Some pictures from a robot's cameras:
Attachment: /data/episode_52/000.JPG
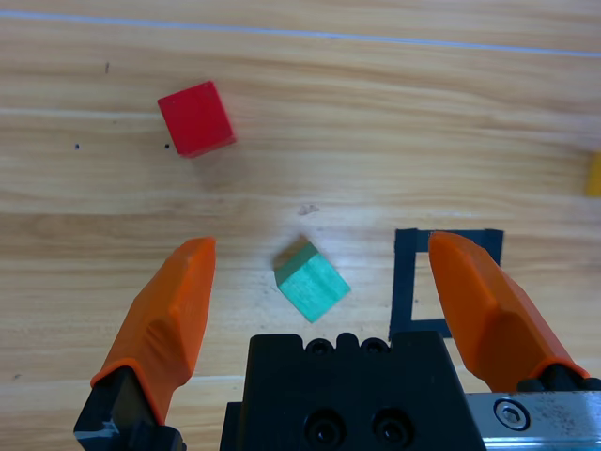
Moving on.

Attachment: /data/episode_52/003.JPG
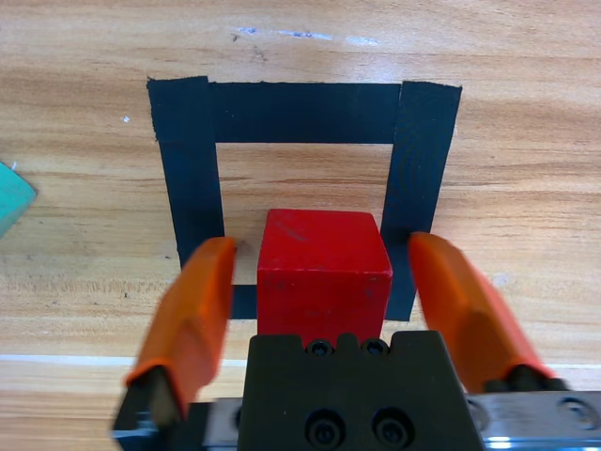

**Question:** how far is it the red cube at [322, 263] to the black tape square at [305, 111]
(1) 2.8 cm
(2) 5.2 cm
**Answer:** (2) 5.2 cm

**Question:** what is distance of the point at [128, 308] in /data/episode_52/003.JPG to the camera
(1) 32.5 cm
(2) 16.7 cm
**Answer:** (2) 16.7 cm

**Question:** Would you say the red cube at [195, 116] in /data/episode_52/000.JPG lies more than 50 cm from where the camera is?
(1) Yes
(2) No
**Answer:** (2) No

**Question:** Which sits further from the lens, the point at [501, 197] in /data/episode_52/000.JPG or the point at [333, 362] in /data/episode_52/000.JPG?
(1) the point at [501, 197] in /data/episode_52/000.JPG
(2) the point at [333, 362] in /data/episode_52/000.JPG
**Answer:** (1) the point at [501, 197] in /data/episode_52/000.JPG

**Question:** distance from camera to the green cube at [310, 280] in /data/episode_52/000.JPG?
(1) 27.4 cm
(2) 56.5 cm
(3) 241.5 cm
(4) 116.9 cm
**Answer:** (1) 27.4 cm

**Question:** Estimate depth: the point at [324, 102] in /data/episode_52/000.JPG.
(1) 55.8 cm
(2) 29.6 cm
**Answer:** (2) 29.6 cm

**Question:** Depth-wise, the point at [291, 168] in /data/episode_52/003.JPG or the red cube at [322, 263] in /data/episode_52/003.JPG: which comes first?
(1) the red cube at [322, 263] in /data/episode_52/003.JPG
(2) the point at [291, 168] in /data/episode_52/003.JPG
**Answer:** (1) the red cube at [322, 263] in /data/episode_52/003.JPG

